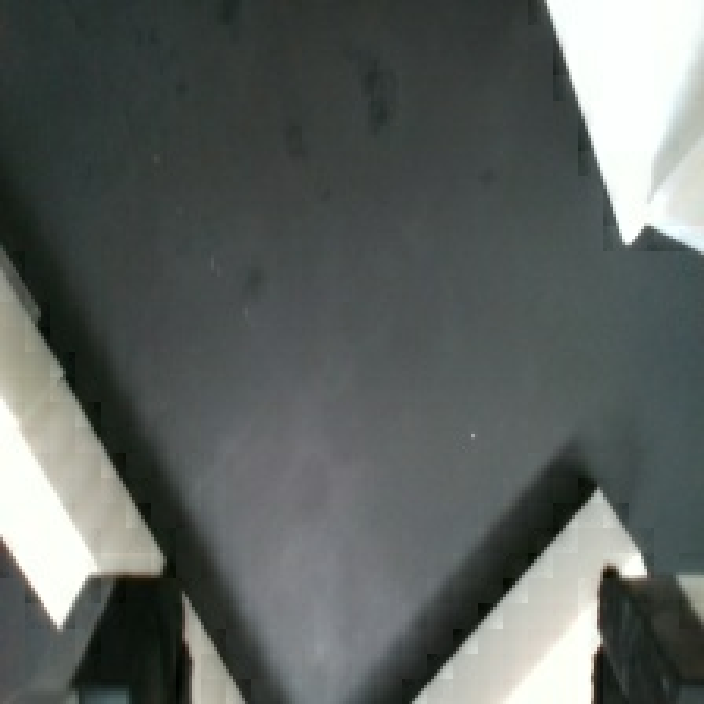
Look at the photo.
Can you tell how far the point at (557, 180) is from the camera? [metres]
~0.186 m

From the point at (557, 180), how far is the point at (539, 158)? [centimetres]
~0.9 cm

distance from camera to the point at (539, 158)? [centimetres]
~18.4 cm

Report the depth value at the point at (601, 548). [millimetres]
~193 mm

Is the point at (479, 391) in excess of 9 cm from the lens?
yes

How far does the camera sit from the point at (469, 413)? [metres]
~0.200 m

